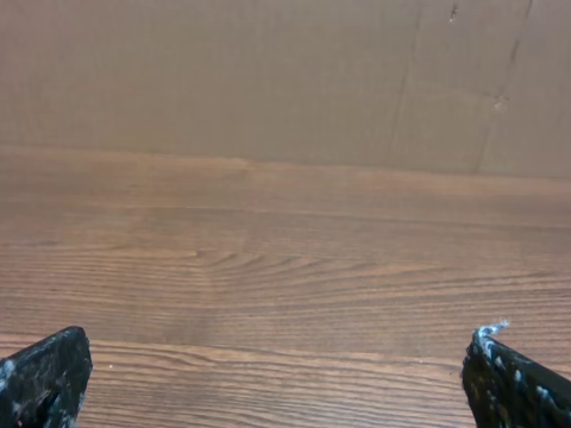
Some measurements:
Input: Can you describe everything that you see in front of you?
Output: I see a brown wooden surface with visible grain, and it has nothing sitting on it between my gripper fingers. Behind it is a plain, brownish upright panel that looks like cardboard. The dark, scuffed tips of my gripper show at the lower left and lower right corners.
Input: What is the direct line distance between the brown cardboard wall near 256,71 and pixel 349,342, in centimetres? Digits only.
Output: 40.5
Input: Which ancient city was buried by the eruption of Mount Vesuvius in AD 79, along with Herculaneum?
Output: Pompeii
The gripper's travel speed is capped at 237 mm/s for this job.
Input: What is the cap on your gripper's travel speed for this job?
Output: 237 mm/s
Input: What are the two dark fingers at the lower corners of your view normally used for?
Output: Gripping and holding objects
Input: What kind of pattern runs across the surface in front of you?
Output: Wood grain lines
